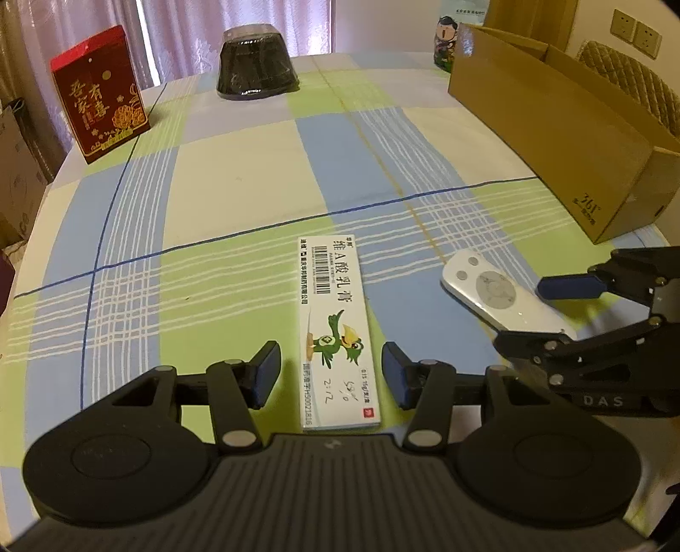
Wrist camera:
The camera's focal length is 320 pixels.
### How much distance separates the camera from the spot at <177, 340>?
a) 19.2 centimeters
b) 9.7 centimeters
a) 19.2 centimeters

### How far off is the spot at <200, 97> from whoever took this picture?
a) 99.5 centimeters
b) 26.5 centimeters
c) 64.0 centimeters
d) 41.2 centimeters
d) 41.2 centimeters

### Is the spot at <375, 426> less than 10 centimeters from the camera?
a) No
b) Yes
a) No

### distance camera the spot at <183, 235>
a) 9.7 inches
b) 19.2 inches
a) 9.7 inches

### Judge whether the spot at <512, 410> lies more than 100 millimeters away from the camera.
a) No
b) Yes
a) No

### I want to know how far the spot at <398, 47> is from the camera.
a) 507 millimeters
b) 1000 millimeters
b) 1000 millimeters

